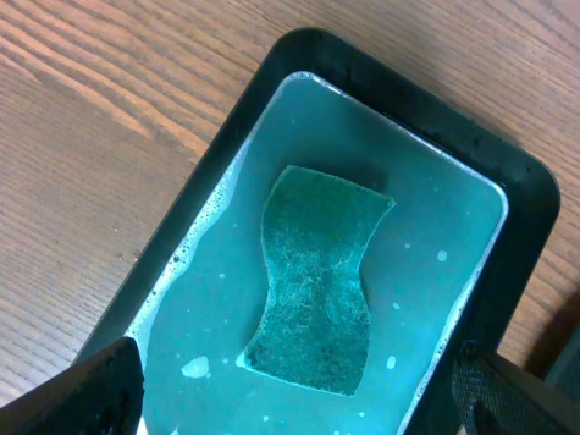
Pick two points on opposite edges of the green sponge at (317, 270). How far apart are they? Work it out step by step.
True span ≈ 11.2 cm
Edge pixels: (298, 384), (334, 176)
Apparent span = √((334 − 298)² + (384 − 176)²) = 211 px
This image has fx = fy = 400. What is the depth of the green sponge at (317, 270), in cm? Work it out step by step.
Depth = focal length × true span / apparent span = 400 × 11.2 / 211 = 21.2 cm
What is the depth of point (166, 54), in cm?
24.9
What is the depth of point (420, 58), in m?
0.270
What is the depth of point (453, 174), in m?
0.257
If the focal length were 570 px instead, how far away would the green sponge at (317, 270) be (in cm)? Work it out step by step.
Depth = focal length × true span / apparent span = 570 × 11.2 / 211 = 30.3 cm
